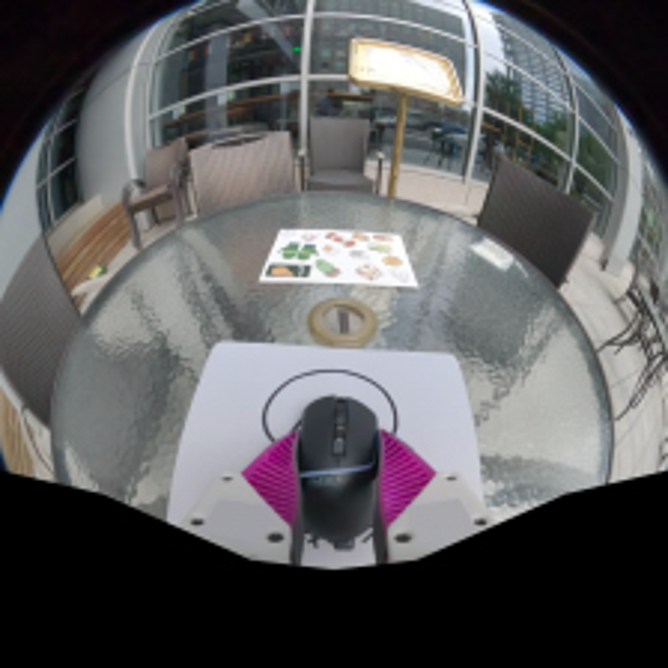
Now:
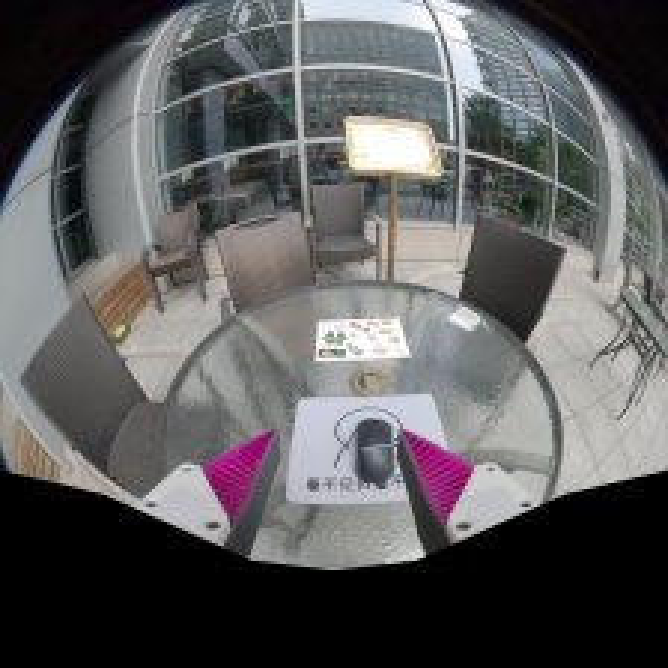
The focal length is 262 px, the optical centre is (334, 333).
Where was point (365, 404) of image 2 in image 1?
[330, 363]
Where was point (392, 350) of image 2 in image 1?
[388, 275]
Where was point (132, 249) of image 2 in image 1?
[115, 188]
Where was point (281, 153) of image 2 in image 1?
[282, 88]
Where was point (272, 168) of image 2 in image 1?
[270, 102]
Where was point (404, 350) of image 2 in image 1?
[408, 277]
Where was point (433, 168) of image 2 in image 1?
[452, 95]
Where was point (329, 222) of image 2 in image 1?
[326, 156]
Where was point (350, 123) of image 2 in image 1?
[357, 43]
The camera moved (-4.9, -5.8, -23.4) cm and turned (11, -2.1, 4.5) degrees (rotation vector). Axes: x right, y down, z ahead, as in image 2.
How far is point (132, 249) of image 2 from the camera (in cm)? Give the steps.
Match in image 1: (115, 188)
Lens distortion: too large to triangulate
Depth by eye ≈ 224.8 cm
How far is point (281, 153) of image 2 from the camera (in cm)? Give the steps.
Match in image 1: (282, 88)
Lens distortion: too large to triangulate
Depth by eye ≈ 232.5 cm
